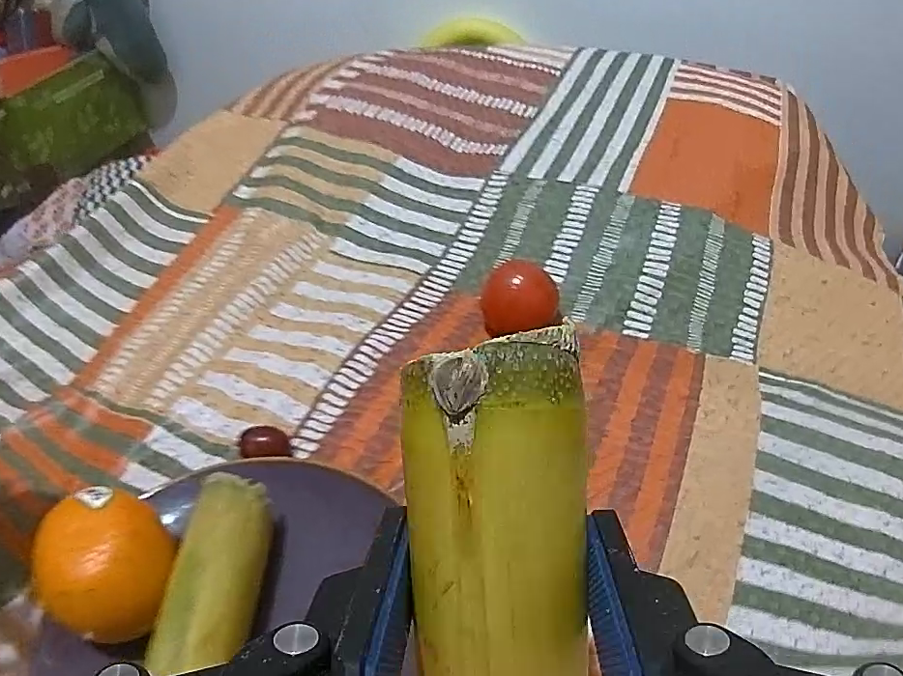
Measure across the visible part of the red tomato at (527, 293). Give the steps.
Actual size ≈ 4.5 cm
Edge pixels: (481, 302), (556, 288)
Apparent size = √((556 − 481)² + (302 − 288)²) = 76 px
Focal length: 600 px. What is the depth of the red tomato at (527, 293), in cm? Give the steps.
Depth = focal length × actual size / apparent size = 600 × 4.5 / 76 = 35.5 cm
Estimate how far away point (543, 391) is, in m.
0.100
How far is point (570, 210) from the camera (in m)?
0.419
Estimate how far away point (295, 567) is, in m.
0.238
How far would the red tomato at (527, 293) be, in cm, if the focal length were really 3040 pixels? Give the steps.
Depth = focal length × actual size / apparent size = 3040 × 4.5 / 76 = 180.0 cm
